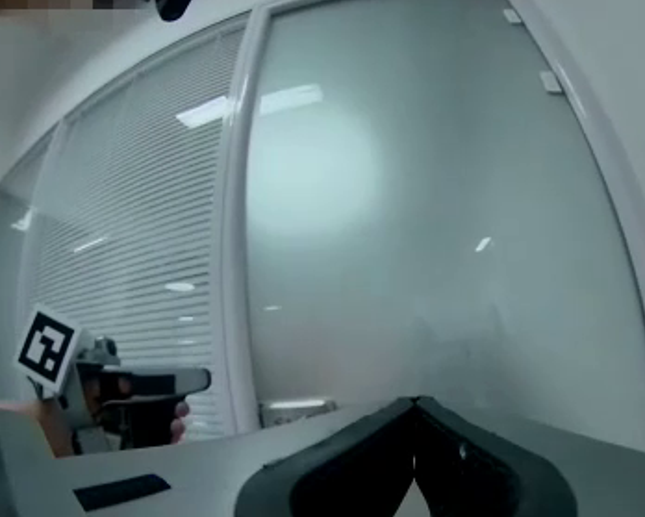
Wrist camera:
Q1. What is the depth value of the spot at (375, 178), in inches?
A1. around 24.2 inches

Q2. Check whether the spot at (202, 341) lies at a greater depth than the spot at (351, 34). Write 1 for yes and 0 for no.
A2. 0

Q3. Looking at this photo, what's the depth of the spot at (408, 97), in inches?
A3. around 25.3 inches

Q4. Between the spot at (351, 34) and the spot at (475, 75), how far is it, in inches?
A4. around 16.8 inches

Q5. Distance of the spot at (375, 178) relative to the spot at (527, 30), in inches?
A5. around 29.3 inches

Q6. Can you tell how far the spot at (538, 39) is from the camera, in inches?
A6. around 21.5 inches

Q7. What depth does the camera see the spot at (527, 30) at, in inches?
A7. around 23.0 inches

